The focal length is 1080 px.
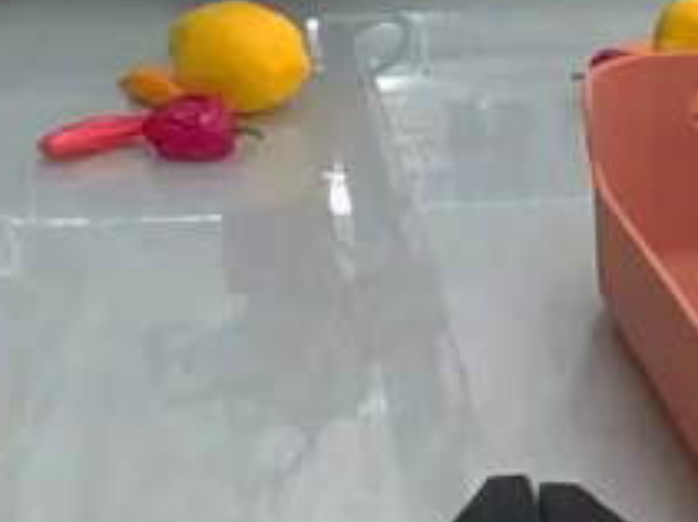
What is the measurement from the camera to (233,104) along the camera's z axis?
509 mm

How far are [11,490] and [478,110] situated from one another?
31.0cm

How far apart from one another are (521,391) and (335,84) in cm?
26.9

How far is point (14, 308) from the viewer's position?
0.37m

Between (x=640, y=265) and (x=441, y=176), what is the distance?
0.17 meters

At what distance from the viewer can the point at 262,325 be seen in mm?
364

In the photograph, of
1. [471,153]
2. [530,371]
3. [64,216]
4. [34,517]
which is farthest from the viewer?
[471,153]

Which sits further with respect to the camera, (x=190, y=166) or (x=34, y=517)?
(x=190, y=166)

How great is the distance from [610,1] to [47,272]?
434mm

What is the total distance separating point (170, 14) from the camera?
0.66 m

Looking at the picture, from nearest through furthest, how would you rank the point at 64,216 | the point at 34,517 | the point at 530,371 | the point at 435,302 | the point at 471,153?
the point at 34,517, the point at 530,371, the point at 435,302, the point at 64,216, the point at 471,153

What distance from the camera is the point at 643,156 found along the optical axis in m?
0.36

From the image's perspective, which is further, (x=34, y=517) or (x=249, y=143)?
(x=249, y=143)

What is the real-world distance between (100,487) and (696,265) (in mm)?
221

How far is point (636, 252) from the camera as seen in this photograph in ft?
0.99

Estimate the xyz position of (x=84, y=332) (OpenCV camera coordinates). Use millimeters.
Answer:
(-86, 24, 361)

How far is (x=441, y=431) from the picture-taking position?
31.3 centimetres

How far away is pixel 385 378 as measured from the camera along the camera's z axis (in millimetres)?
336

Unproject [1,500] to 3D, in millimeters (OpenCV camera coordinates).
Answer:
(-92, 65, 290)

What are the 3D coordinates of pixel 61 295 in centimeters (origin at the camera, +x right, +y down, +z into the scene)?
(-9.9, 1.3, 38.1)

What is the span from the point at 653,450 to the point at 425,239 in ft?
0.46

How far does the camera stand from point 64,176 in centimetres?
46.2
